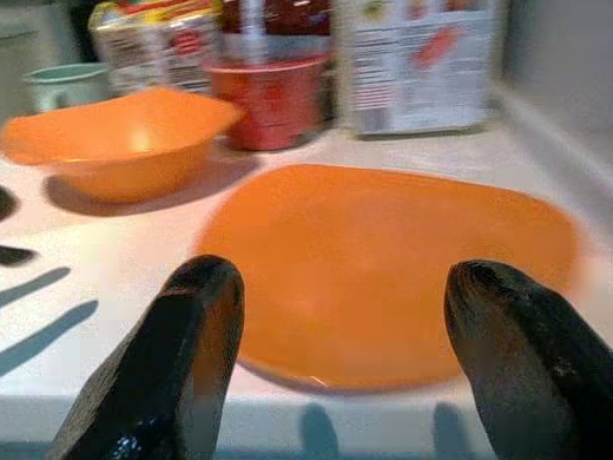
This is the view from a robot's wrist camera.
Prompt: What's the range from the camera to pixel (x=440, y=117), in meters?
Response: approximately 0.480 m

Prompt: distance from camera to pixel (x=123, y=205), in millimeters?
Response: approximately 393 mm

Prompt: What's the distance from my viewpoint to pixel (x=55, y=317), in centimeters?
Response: approximately 26.9 cm

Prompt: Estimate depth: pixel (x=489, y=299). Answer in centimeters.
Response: approximately 8.3 cm

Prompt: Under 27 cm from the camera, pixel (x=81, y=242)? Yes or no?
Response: no

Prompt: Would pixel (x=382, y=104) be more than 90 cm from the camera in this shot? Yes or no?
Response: no

